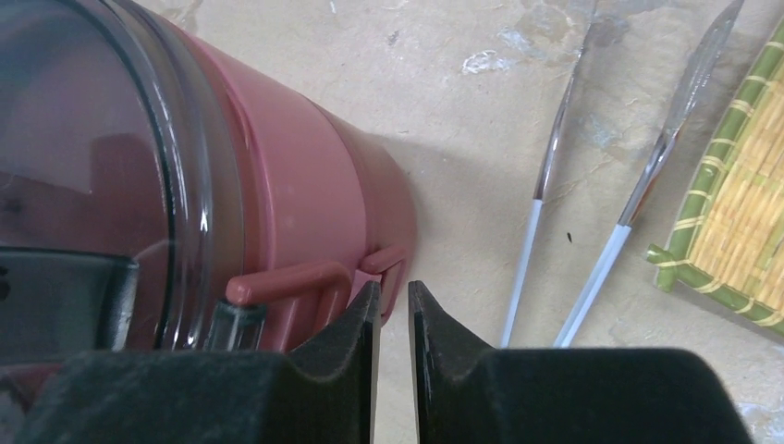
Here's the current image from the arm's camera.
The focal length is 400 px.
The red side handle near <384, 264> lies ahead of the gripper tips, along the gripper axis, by 22 millimeters.
